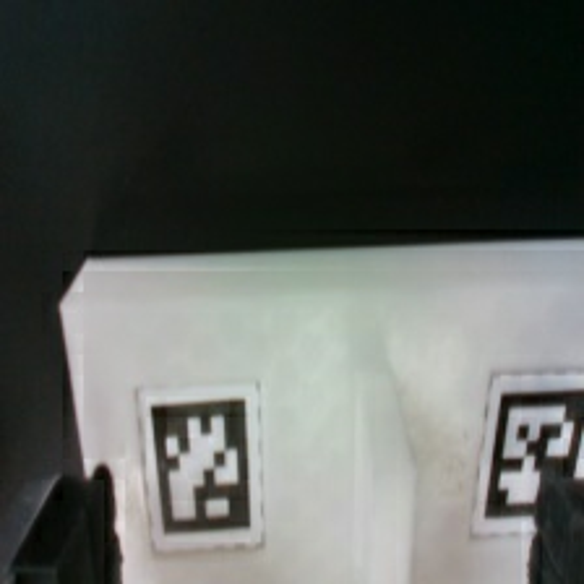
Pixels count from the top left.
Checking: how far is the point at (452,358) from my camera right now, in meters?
Roughly 0.086 meters from the viewpoint.
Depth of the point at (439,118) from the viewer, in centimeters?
8.7 centimeters from the camera.
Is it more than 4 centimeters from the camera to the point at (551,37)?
yes
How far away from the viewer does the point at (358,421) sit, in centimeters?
8.8 centimeters, roughly.
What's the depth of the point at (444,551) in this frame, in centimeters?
I'd estimate 9.8 centimeters.
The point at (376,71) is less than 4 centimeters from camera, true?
no
